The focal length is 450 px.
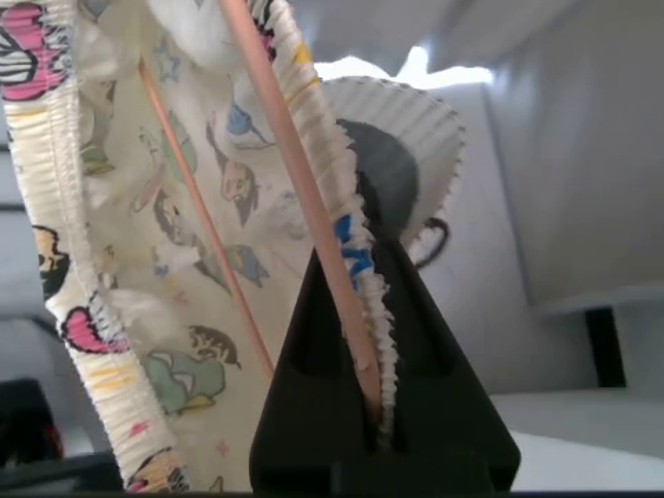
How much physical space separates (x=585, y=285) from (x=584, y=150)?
0.329 meters

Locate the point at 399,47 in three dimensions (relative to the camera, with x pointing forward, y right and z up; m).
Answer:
(1.168, 0.174, 0.528)

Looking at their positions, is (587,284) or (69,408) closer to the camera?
(69,408)

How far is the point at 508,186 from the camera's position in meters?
1.315

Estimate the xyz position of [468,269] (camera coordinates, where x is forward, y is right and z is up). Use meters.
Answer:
(1.227, 0.368, -0.054)

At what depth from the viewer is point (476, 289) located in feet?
4.021

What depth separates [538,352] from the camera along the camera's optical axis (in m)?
1.263

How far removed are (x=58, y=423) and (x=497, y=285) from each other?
106.9cm

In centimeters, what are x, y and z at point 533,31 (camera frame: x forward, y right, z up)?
(118.9, 53.3, 58.0)

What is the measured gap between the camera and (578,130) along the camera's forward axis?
110.2cm

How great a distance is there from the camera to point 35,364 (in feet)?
2.309

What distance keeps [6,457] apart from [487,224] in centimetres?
118.8

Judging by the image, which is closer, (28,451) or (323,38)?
(28,451)

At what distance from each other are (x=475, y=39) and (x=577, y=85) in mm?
286

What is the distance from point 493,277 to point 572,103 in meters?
0.484

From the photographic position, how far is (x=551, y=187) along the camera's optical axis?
1181 mm

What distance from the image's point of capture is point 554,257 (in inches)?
46.71

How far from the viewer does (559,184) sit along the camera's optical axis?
3.803ft

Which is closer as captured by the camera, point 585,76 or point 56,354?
point 56,354

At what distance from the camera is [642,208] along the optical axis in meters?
0.961

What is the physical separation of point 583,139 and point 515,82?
0.922 feet
